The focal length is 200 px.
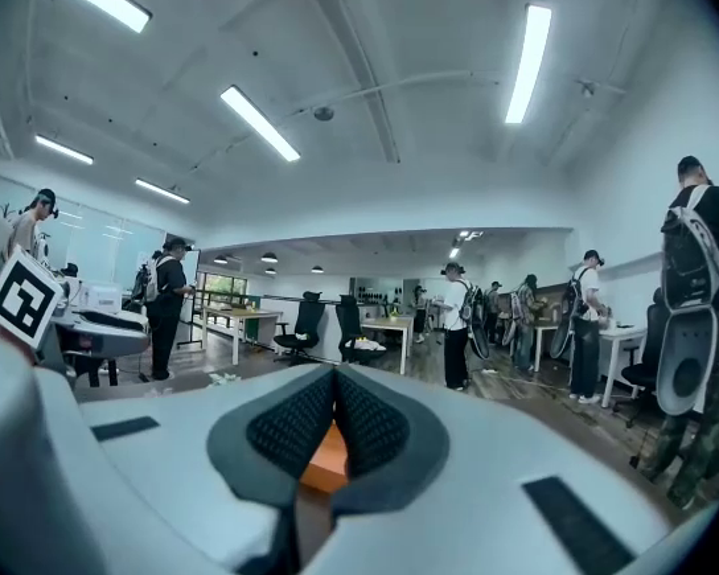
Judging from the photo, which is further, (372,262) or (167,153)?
(372,262)

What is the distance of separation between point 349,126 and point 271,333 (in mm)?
3671

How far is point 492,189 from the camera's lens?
8.134 ft

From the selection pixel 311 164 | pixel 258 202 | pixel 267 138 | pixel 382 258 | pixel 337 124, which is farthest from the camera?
pixel 382 258

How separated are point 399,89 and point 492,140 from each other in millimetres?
1655

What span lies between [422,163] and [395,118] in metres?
0.894

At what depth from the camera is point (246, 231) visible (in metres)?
3.885

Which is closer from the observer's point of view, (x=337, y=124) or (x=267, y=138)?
(x=267, y=138)

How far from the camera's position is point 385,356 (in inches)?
148.27

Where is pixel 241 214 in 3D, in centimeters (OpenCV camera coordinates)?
(-275.1, -166.9, 397.9)

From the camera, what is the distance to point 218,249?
4276mm

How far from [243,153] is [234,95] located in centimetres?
216.5

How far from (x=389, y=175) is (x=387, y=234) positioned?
1017 millimetres

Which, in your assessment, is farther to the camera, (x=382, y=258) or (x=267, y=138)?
(x=382, y=258)

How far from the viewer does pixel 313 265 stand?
18.720 feet

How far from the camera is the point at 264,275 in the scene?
5.886 metres

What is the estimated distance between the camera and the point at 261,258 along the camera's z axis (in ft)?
17.875

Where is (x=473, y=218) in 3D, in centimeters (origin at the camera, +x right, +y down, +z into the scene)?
(165.1, -94.5, 257.2)

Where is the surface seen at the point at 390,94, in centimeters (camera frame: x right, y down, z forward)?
(43.0, -227.5, 175.5)

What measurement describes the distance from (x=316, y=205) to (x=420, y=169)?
1.899 metres

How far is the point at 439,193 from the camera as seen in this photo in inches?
107.56

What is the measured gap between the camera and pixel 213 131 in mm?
2197

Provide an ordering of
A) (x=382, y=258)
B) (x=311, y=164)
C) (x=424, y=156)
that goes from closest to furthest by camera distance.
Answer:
(x=424, y=156)
(x=311, y=164)
(x=382, y=258)
